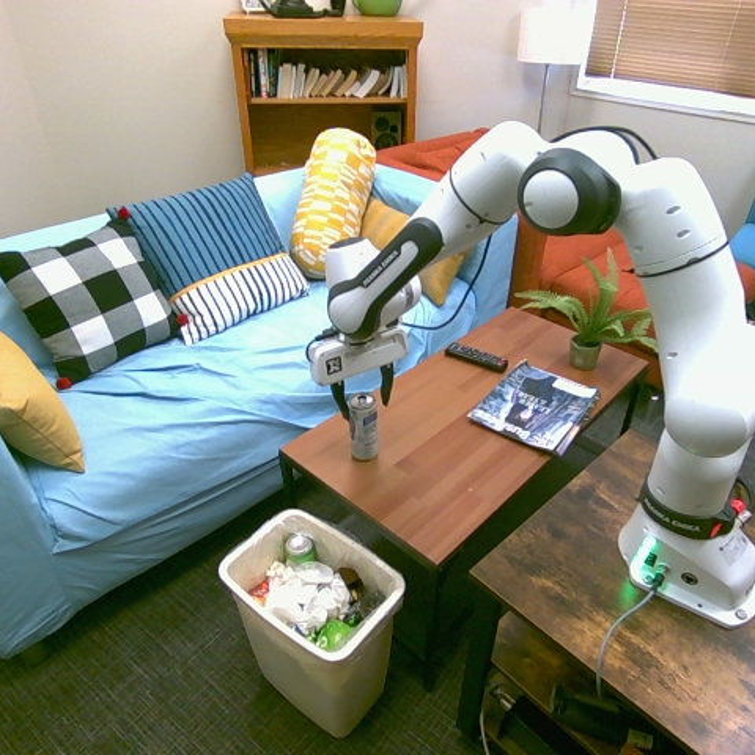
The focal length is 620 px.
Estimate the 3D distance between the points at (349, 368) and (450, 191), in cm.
42.6
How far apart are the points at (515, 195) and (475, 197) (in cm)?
5.2
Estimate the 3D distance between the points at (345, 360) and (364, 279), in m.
0.248
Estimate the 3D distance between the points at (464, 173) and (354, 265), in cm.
29.1
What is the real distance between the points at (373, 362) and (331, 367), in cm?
9.0
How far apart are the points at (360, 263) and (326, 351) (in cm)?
17.5
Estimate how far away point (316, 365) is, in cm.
113.2
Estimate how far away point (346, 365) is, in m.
1.166
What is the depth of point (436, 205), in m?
0.877
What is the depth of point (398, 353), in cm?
121.9
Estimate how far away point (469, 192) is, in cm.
84.3
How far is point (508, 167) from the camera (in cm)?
80.4
